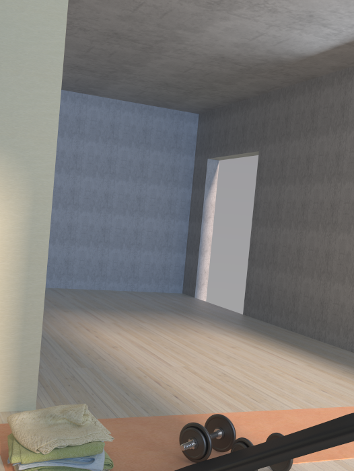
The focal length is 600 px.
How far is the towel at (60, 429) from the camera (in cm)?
251.1
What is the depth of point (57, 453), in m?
2.446
